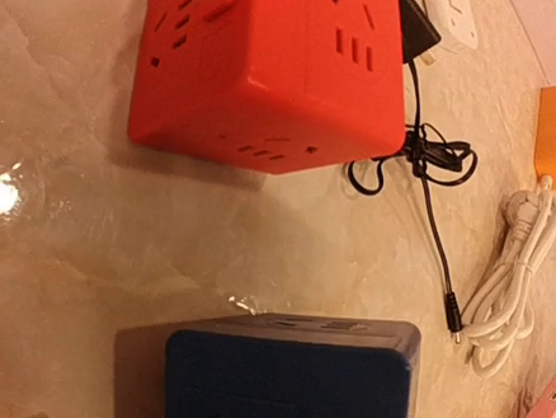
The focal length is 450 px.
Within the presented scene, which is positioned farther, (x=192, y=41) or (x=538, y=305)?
(x=538, y=305)

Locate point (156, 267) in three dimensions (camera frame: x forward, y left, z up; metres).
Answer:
(0.134, 0.037, -0.018)

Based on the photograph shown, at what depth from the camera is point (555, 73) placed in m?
0.528

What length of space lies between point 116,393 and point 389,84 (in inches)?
4.71

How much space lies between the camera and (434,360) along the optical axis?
0.817ft

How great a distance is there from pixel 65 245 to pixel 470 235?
10.38 inches

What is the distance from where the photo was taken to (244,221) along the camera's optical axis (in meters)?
0.159

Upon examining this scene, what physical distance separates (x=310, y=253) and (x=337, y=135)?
0.076m

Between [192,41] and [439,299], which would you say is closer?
[192,41]

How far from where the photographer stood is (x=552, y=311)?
0.477 metres

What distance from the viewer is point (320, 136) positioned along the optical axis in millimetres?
116

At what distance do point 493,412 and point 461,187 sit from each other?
7.83 inches

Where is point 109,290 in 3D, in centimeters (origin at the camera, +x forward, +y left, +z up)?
(12.3, 4.9, -2.3)

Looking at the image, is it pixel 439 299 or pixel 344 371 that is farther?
pixel 439 299

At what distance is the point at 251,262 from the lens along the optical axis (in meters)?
0.160

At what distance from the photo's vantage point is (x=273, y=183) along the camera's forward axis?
0.170 meters

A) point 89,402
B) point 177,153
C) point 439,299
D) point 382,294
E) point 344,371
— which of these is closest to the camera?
point 344,371

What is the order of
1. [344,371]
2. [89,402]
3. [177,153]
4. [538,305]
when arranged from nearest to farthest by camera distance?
1. [344,371]
2. [89,402]
3. [177,153]
4. [538,305]

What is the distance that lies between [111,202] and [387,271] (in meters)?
0.143

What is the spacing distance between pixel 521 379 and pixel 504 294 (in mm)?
169

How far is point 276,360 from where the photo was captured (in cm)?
9.7

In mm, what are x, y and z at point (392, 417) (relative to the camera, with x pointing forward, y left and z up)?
(86, -25, -44)

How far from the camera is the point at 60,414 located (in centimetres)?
10.7
